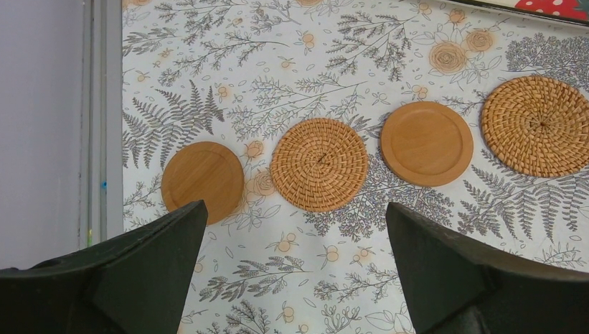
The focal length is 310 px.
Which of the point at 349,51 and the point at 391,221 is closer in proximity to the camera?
the point at 391,221

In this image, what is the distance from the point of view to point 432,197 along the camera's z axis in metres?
0.30

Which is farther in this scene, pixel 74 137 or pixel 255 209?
pixel 74 137

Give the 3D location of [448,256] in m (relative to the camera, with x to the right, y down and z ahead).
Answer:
(0.044, 0.025, 0.087)

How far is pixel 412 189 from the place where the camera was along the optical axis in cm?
30.2

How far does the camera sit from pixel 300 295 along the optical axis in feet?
0.94

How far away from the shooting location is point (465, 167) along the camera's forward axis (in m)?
0.30

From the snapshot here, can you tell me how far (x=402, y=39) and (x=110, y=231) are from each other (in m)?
0.39

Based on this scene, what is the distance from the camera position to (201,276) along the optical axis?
0.30m

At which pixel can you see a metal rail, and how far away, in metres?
[101, 117], 0.387 metres

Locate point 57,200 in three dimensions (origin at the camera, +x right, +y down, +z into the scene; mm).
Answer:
(-278, 39, 362)

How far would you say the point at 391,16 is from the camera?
1.170 feet

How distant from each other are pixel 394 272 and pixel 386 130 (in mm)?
139

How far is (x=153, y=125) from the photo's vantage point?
356 mm

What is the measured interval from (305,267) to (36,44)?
0.41 meters

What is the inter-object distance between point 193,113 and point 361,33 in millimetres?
215

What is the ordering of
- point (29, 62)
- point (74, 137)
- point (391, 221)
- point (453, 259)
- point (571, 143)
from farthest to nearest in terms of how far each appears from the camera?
1. point (74, 137)
2. point (29, 62)
3. point (571, 143)
4. point (391, 221)
5. point (453, 259)

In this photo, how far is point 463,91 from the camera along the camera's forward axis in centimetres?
32.2
